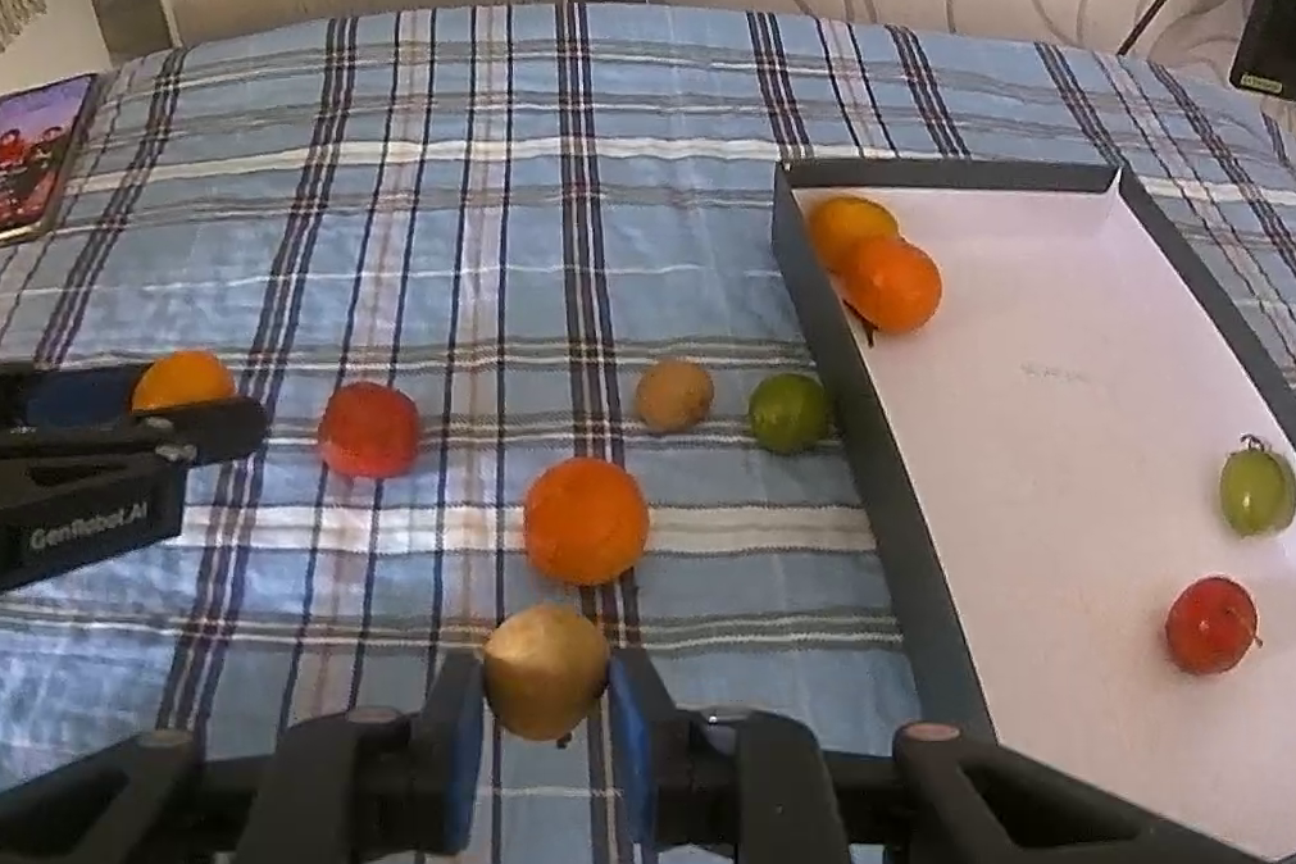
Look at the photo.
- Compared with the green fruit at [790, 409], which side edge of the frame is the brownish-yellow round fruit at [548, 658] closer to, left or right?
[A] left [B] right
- [A] left
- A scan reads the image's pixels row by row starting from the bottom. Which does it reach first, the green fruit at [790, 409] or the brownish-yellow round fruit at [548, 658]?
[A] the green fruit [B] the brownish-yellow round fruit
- [B] the brownish-yellow round fruit
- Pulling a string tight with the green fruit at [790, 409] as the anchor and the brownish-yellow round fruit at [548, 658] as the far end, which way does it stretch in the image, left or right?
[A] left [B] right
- [A] left
